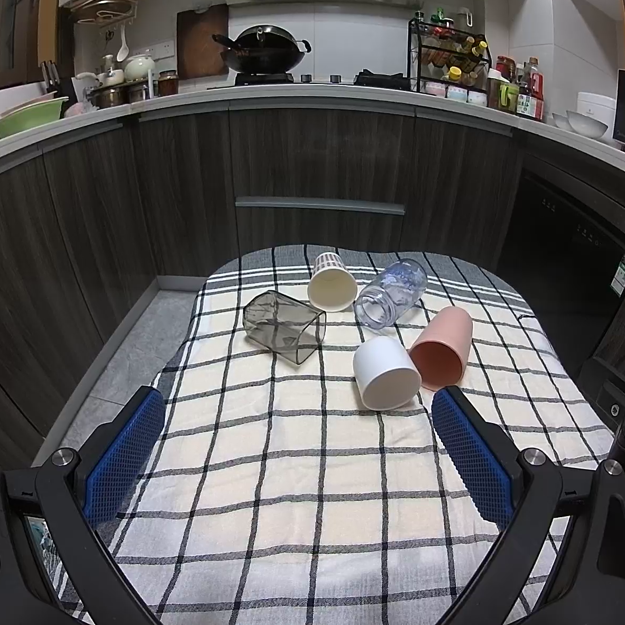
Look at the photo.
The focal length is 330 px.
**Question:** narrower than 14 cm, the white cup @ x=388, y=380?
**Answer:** Yes.

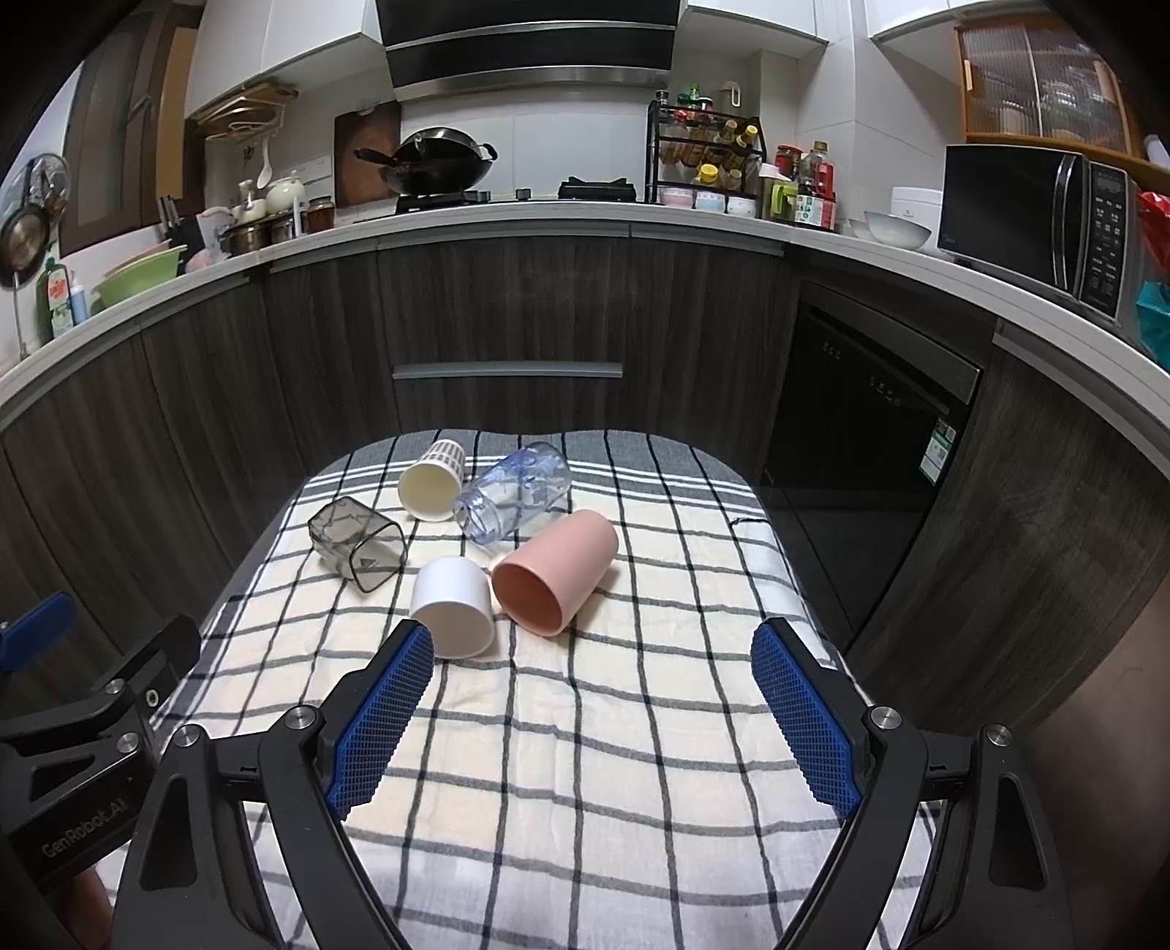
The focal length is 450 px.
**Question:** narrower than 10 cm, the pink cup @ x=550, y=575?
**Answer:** Yes.

